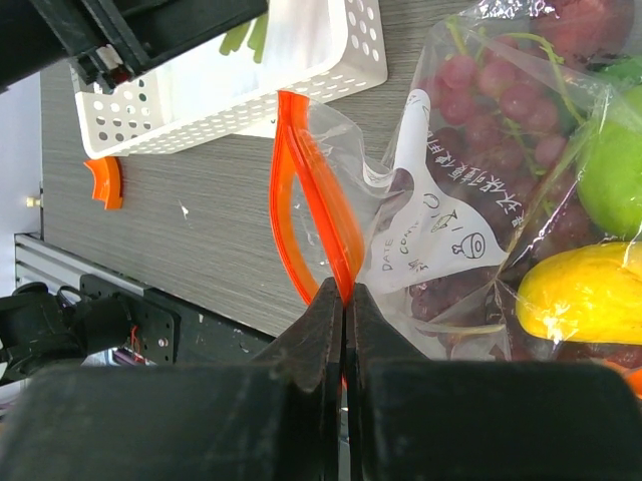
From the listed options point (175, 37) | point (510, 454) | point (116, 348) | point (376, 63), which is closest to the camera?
point (510, 454)

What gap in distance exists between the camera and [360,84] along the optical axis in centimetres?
31.6

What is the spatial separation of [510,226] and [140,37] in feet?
0.670

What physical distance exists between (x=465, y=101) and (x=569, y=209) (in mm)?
78

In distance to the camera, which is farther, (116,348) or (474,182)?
(116,348)

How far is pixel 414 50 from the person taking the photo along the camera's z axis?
312 mm

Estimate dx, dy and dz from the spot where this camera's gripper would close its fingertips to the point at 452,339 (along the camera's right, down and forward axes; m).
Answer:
(0.061, 0.034, 0.073)

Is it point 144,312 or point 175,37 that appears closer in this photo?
point 175,37

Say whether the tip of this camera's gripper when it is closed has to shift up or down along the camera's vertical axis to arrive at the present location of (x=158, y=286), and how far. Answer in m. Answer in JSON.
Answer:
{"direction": "down", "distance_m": 0.037}

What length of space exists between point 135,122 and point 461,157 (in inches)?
13.95

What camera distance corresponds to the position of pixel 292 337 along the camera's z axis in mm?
96

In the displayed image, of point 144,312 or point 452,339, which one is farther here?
point 144,312

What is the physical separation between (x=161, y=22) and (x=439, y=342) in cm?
21.2

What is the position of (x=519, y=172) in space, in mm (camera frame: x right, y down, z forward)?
(103, -35, 218)

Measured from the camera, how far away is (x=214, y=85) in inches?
16.96

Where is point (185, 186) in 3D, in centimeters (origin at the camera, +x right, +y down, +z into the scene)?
(-14.5, -5.8, 47.7)

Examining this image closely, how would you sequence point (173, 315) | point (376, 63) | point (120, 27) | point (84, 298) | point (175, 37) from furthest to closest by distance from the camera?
point (84, 298) → point (173, 315) → point (376, 63) → point (175, 37) → point (120, 27)

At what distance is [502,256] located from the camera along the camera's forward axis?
8.62 inches

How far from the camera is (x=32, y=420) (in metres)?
0.034

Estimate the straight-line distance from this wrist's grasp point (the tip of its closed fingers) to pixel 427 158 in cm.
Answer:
11.1

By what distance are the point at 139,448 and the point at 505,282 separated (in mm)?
218

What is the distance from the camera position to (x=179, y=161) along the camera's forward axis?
479mm

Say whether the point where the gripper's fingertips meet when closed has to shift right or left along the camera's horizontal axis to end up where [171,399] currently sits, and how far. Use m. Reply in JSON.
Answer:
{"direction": "left", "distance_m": 0.020}

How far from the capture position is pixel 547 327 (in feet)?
0.651

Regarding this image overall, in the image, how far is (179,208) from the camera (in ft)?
1.600

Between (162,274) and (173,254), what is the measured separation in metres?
0.034

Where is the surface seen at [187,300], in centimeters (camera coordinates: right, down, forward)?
(-14.9, 6.7, 49.8)
